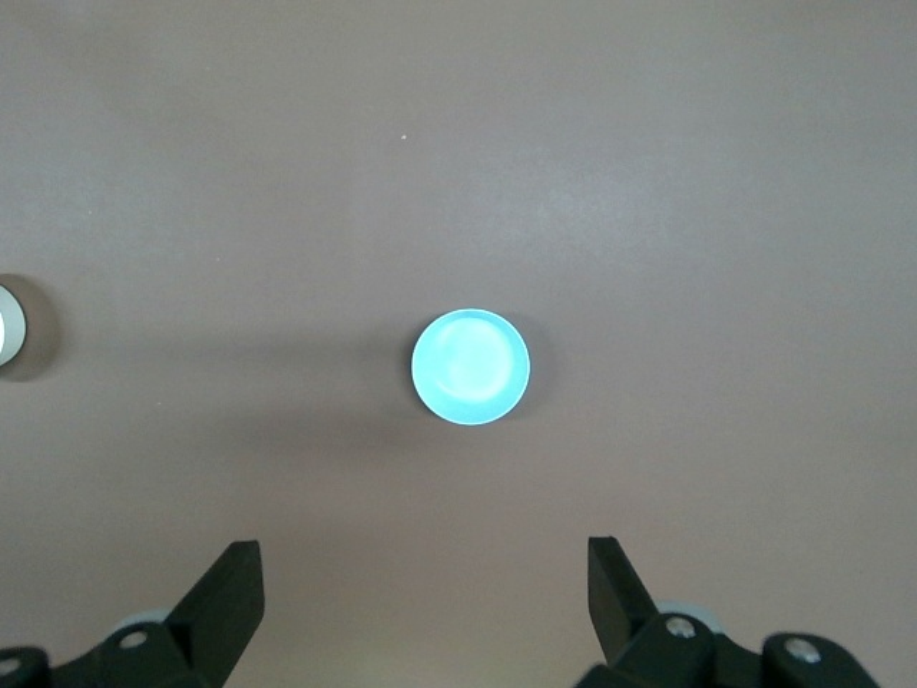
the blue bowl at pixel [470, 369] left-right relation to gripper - Right
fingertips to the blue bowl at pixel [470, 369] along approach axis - 44 centimeters
